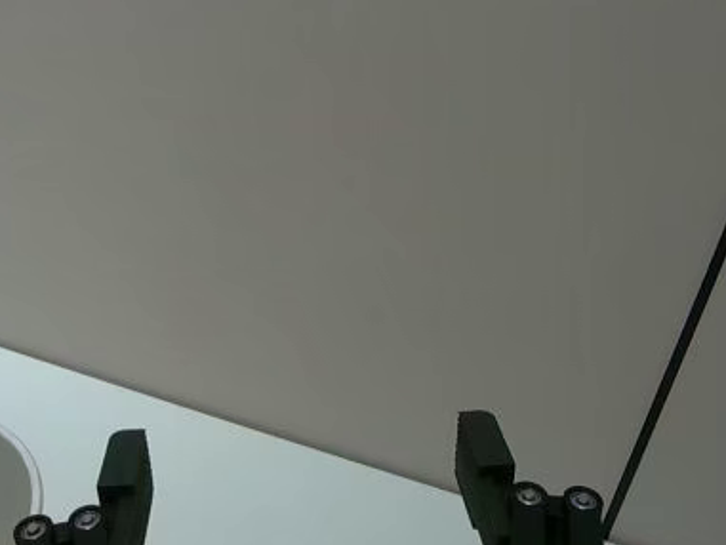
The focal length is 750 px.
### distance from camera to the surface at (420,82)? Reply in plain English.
Somewhere near 27.2 cm.

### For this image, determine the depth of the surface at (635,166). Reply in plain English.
I'd say 26.7 cm.

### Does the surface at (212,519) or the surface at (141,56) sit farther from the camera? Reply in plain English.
I think the surface at (212,519).

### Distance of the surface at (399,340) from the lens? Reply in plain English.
It's roughly 33.3 cm from the lens.

